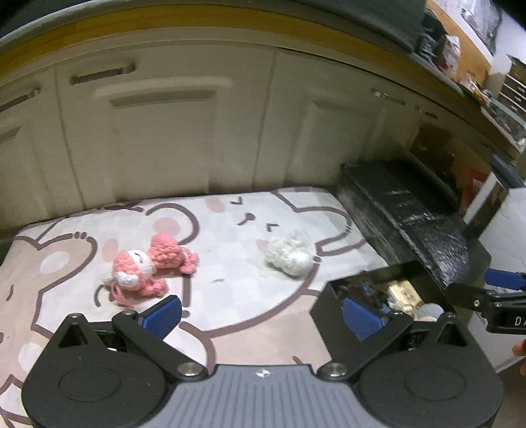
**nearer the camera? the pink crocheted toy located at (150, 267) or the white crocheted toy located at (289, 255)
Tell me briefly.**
The pink crocheted toy, I think.

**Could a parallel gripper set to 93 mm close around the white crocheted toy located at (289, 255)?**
yes

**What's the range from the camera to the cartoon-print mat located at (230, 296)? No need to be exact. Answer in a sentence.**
The depth is 327 mm.

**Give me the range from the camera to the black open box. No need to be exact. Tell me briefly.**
Estimated at 291 mm.

